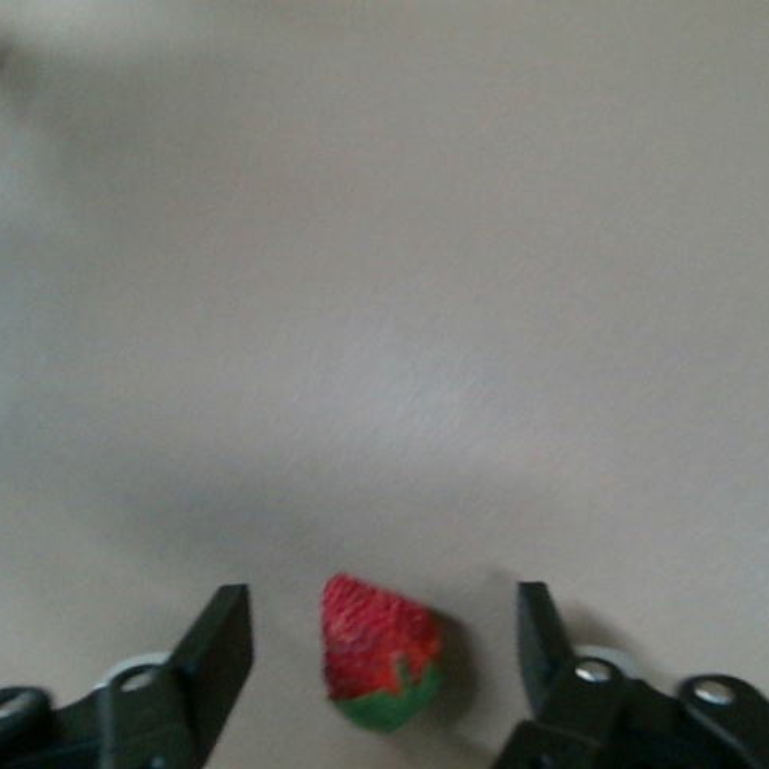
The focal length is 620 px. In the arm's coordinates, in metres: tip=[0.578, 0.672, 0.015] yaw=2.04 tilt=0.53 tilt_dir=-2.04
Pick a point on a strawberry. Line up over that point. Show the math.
Strawberry: pixel (380, 636)
Spot straight below the gripper: (384, 612)
Error right in the image ≈ 0.001 m
Error up in the image ≈ -0.006 m
Image right, in the arm's axes = (cos(yaw), sin(yaw)) = (cos(2.04), sin(2.04)) = (-0.452, 0.892)
Image up, in the arm's axes = (-sin(yaw), cos(yaw)) = (-0.892, -0.452)
Move = error right · image right + error up · image up = 0.001 · (-0.452, 0.892) + (-0.006) · (-0.892, -0.452) = (0.005, 0.004) m
Target = tip + move = (0.578, 0.672) + (0.005, 0.004) = (0.583, 0.676) m
Length of the move = √(0.005² + 0.004²) = 0.006 m
Lined up to begin with (within 0.02 m)? 0.006 < 0.02, so yes
